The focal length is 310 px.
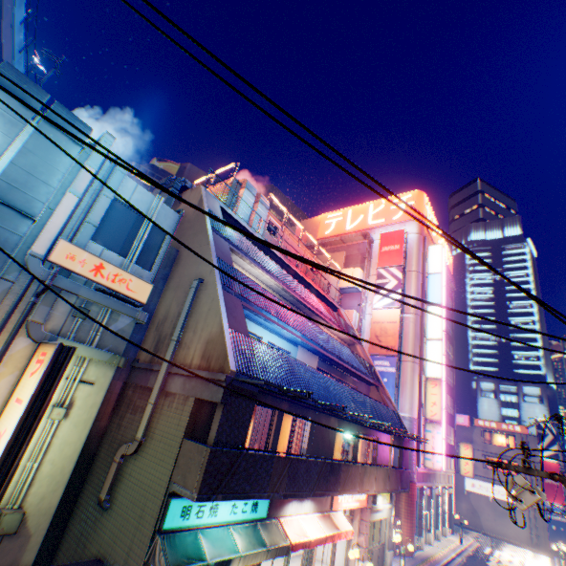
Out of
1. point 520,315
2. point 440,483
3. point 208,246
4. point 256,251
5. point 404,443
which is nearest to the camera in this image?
point 208,246

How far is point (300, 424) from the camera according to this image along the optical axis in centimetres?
1417

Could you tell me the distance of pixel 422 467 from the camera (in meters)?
24.7

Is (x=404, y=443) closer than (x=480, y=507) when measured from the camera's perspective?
Yes

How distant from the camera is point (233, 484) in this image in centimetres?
850

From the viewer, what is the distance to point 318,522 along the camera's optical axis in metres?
12.8

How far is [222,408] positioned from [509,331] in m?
80.0

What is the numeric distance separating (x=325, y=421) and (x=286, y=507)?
13.8ft

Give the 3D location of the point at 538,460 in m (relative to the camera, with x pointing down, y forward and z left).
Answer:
(21.66, 37.62, -31.26)

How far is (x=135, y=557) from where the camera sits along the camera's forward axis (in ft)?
25.5

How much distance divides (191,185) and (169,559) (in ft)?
52.6

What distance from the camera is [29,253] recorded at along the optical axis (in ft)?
24.2

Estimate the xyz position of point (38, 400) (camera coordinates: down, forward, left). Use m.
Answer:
(2.43, 6.32, 5.07)

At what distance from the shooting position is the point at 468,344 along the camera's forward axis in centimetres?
7217

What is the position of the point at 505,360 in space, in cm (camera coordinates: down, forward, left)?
(1685, 6670, -4822)

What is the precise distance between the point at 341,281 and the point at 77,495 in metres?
25.9

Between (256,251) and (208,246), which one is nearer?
(208,246)

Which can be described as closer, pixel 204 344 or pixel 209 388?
pixel 209 388

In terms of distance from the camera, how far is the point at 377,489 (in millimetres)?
15907

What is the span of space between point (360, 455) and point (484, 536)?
96.7ft

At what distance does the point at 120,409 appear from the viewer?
11107 mm

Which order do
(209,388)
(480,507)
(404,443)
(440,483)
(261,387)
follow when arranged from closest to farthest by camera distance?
(209,388) < (261,387) < (404,443) < (440,483) < (480,507)

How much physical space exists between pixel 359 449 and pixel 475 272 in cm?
7591
